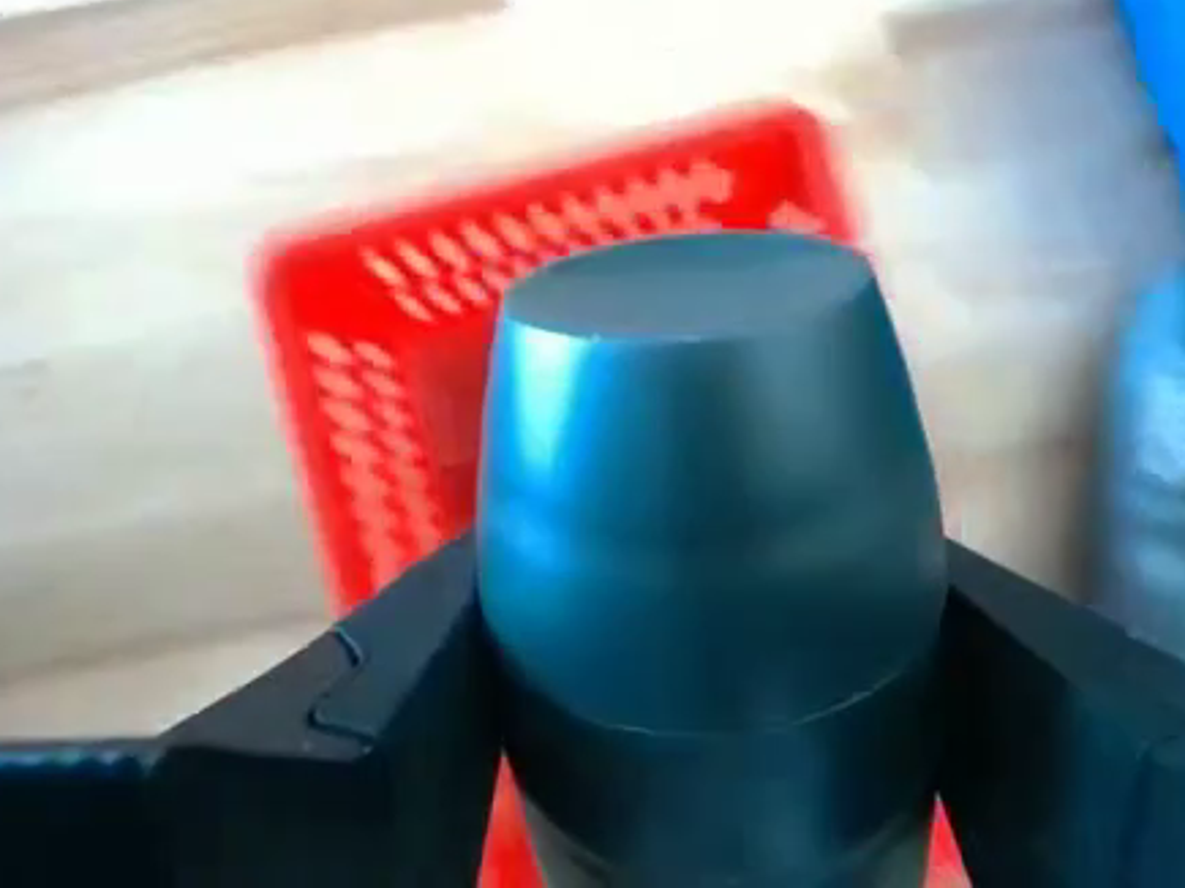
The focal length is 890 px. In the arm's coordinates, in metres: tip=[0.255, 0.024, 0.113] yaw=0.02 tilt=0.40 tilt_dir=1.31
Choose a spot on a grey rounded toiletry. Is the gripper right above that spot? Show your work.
Grey rounded toiletry: pixel (712, 453)
Spot straight below the gripper: (702, 560)
Offset right in the image ≈ -0.008 m
Offset up in the image ≈ 0.014 m
Image right, in the arm's axes = (cos(yaw), sin(yaw)) = (cos(0.02), sin(0.02)) = (1.000, 0.020)
Image up, in the arm's axes = (-sin(yaw), cos(yaw)) = (-0.020, 1.000)
Move = offset right × image right + offset up × image up = -0.008 × (1.000, 0.020) + 0.014 × (-0.020, 1.000) = (-0.008, 0.014) m
Target = tip + move = (0.255, 0.024) + (-0.008, 0.014) = (0.247, 0.038) m
Length of the move = √((-0.008)² + 0.014²) = 0.016 m
Lined up (within 0.02 m)? 0.016 < 0.02, so yes
